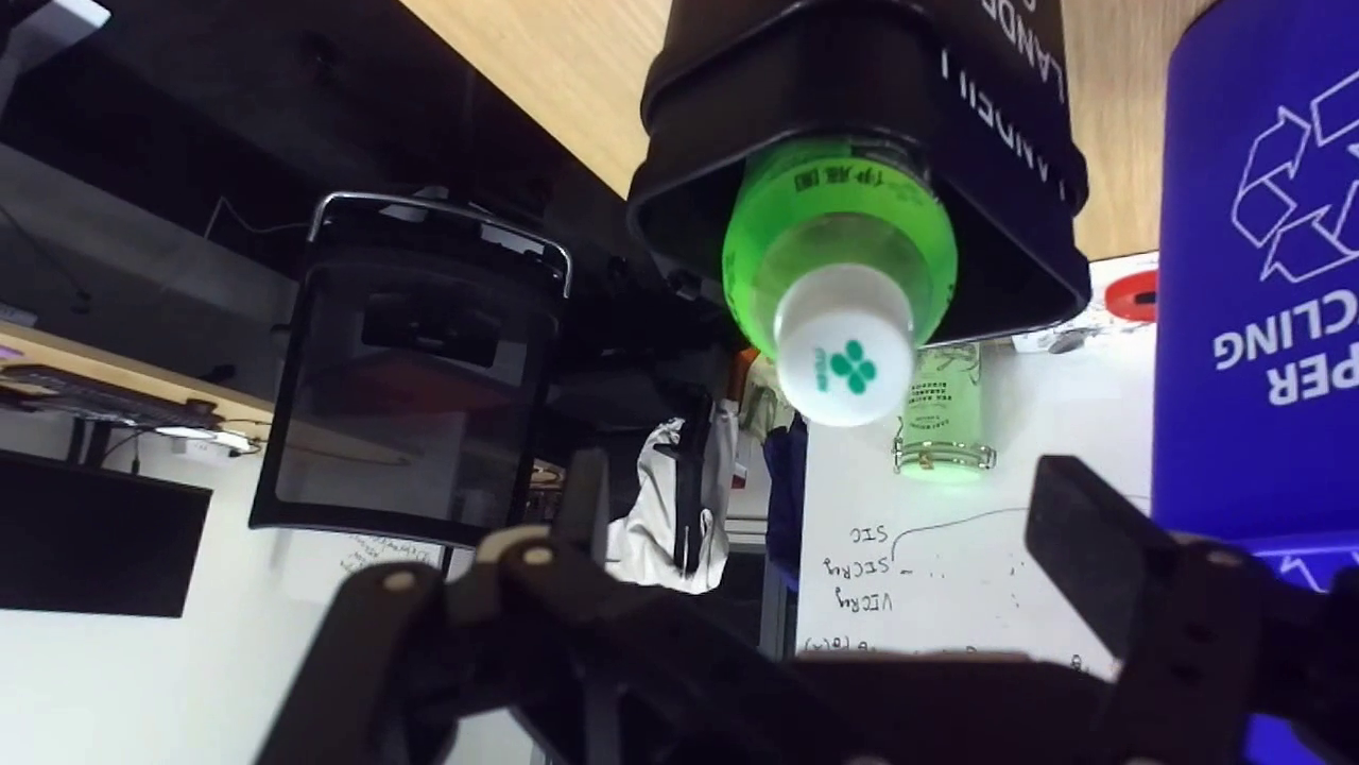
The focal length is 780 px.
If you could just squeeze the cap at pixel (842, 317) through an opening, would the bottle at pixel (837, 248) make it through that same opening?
no
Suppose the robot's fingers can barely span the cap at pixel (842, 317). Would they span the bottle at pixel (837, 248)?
no
